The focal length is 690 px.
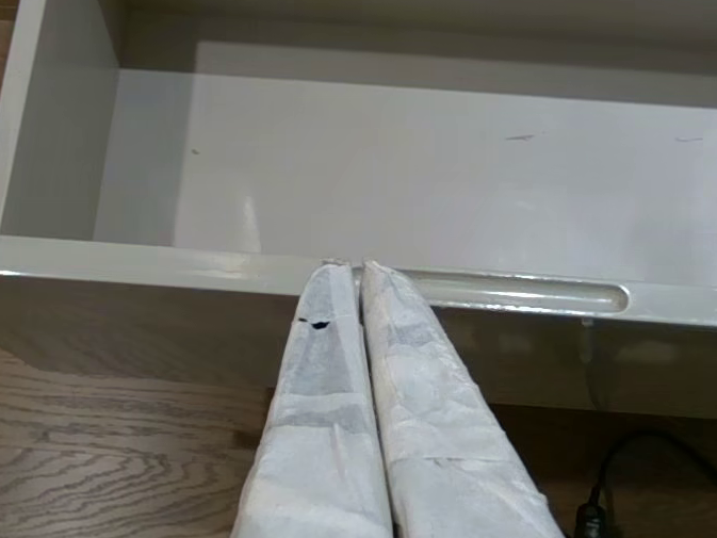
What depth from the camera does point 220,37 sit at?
0.596 meters

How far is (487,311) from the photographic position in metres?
0.317

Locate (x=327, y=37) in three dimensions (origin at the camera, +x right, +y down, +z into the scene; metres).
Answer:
(-0.028, -0.195, 0.604)

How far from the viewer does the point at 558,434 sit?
915 millimetres

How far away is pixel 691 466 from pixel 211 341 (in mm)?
763

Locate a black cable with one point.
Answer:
(713, 471)

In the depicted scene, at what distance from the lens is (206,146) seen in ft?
1.847

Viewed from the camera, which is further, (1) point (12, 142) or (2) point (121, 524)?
(2) point (121, 524)

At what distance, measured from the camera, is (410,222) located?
1.830ft

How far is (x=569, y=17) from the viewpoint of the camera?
22.61 inches

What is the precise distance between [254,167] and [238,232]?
58mm

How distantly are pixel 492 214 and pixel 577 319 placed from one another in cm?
25.5

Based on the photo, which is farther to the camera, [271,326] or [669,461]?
[669,461]

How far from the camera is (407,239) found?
552mm

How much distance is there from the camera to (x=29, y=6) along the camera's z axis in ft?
1.319

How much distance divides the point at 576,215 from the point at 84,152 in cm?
38.0

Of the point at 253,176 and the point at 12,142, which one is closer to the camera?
the point at 12,142

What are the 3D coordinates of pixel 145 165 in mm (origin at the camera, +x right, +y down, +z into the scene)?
(-171, -83, 551)
